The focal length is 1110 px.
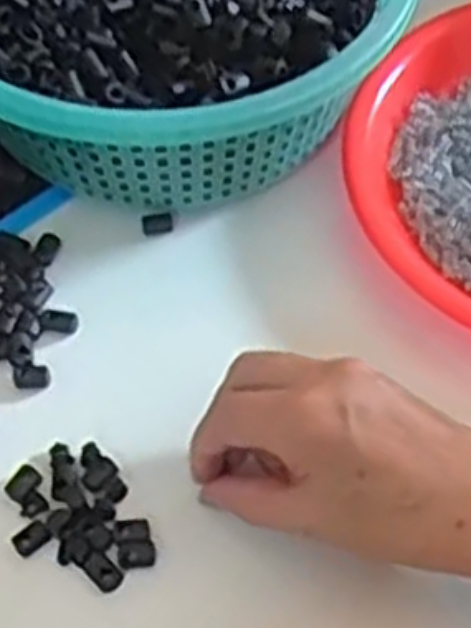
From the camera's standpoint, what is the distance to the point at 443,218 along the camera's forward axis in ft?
1.722

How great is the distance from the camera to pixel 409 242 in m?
0.520

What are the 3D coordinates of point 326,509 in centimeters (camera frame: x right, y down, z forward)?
(3.4, 7.3, 40.6)

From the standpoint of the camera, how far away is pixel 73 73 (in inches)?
19.61

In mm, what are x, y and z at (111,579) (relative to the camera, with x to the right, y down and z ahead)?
(-49, 105, 437)

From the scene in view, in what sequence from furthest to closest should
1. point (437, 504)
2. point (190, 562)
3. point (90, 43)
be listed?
point (90, 43)
point (190, 562)
point (437, 504)

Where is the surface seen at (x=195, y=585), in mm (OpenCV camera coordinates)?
(-16, 108, 434)

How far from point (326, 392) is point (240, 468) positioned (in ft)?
0.230

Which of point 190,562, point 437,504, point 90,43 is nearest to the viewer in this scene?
point 437,504

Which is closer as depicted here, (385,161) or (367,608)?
(367,608)

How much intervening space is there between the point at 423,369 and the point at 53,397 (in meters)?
0.165

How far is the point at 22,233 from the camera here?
0.546m

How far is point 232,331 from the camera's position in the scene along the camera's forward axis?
514 mm

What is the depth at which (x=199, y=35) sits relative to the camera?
51.6 centimetres

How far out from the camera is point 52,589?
437mm

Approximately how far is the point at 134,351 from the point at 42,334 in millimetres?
42

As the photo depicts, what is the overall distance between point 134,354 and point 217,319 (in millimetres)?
41

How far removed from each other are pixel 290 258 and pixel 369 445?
0.524 feet

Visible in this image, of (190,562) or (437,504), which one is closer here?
(437,504)

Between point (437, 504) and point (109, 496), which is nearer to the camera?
point (437, 504)

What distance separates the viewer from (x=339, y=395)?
0.396 m

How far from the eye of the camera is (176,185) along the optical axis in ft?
1.718

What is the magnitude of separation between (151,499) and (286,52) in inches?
8.14
